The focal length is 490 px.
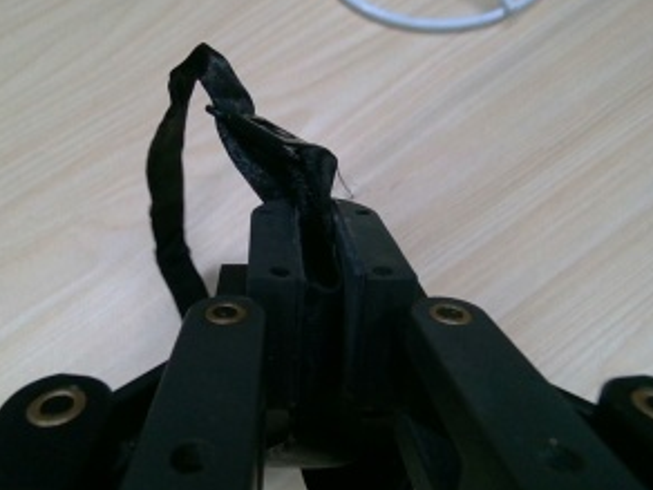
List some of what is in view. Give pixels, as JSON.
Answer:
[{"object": "black fabric band", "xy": [249, 142]}]

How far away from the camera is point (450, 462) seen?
0.229ft

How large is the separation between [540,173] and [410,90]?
0.073 meters

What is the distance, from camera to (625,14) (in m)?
0.263

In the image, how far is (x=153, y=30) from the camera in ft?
0.889

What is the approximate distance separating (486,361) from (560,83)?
0.730 ft

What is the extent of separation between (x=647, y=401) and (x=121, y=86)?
0.875 feet

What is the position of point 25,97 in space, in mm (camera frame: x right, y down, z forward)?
(-169, -83, 255)

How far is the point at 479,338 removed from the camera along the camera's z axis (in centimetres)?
7.4

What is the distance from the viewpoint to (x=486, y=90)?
0.247 metres

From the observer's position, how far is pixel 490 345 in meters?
0.072

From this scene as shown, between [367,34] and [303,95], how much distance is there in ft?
0.169

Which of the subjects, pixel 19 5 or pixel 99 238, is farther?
pixel 19 5

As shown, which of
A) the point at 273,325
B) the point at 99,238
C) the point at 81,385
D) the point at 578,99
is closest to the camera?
the point at 81,385

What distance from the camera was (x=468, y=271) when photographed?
21.4cm

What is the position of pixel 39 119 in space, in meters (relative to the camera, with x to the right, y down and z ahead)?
(-0.157, -0.069, 0.249)

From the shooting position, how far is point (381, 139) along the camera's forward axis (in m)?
0.239

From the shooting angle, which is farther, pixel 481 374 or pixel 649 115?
pixel 649 115
